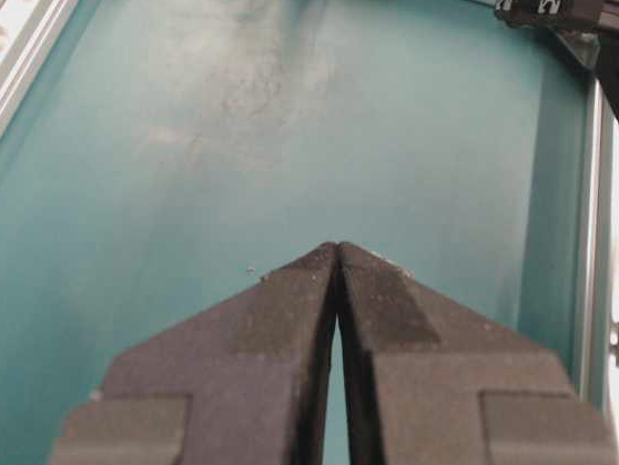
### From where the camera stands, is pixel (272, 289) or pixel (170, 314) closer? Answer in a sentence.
Between pixel (272, 289) and pixel (170, 314), the one more in the foreground is pixel (272, 289).

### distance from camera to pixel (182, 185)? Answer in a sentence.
Seen from the camera, pixel (182, 185) lies at a depth of 10.8 inches.

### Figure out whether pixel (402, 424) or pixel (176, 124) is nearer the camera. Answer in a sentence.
Between pixel (176, 124) and pixel (402, 424), the lens is nearest to pixel (402, 424).

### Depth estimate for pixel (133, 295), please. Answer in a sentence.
Pixel (133, 295) has a depth from the camera of 9.9 inches.

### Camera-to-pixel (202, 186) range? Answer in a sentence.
From the lens, pixel (202, 186) is about 10.9 inches away.

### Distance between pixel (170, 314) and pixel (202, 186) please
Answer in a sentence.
In the real scene, pixel (170, 314) and pixel (202, 186) are separated by 2.1 inches, point to point.

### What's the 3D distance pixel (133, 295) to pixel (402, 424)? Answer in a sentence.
Pixel (133, 295) and pixel (402, 424) sit about 7.8 inches from each other.

